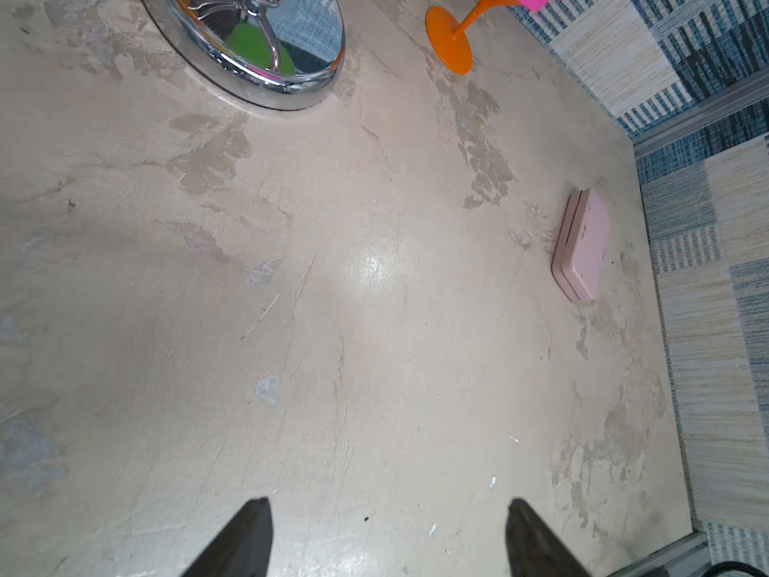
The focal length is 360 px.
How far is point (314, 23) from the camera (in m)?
0.275
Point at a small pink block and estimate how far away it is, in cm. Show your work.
Location: (584, 238)
Endpoints: (571, 300), (592, 190)
Apparent span = √((592 − 571)² + (300 − 190)²) = 112 px
Physical span ≈ 16.0 cm
Distance = focal length × physical span / apparent span = 360 × 16.0 / 112 = 51.4 cm
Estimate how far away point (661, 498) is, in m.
0.549
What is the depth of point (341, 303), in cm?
27.0
